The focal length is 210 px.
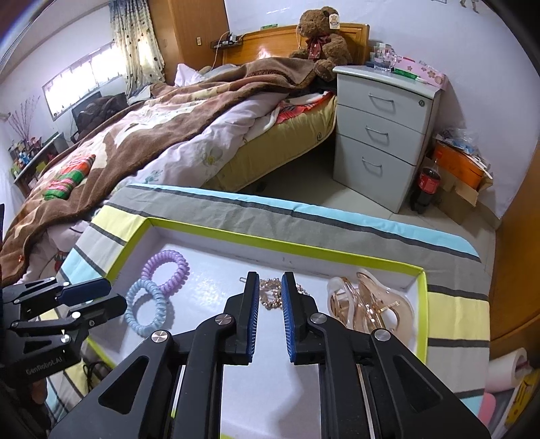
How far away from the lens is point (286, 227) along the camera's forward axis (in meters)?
0.212

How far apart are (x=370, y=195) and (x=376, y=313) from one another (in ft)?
2.970

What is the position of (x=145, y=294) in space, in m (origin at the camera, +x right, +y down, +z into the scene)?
(-0.123, 0.068, 0.175)

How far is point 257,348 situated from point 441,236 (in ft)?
0.742

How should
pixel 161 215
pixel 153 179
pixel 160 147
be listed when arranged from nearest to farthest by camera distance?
pixel 161 215 < pixel 153 179 < pixel 160 147

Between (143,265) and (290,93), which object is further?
(290,93)

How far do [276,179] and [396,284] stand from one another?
96.1 centimetres

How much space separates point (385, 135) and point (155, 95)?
1.785m

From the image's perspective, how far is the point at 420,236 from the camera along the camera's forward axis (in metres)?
0.182

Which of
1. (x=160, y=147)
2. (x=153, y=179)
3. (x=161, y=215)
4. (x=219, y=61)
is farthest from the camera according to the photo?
(x=219, y=61)

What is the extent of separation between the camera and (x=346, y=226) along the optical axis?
0.665 ft

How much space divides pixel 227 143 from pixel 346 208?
60.1 centimetres

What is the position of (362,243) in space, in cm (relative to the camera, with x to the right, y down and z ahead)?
(9.1, 1.6, 18.7)

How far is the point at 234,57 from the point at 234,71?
2.859 feet

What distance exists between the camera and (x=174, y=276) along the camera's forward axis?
18.0 centimetres

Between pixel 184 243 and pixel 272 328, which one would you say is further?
pixel 184 243

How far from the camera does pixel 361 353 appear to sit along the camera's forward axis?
0.200 ft

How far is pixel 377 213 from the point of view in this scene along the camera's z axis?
2.773ft

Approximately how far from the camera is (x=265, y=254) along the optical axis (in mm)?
177

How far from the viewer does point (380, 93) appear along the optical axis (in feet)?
1.784

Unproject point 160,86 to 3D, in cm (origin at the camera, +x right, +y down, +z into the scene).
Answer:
(-115.6, -150.1, 161.9)

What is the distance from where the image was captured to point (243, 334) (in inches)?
2.82

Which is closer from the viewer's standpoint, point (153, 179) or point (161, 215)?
point (161, 215)
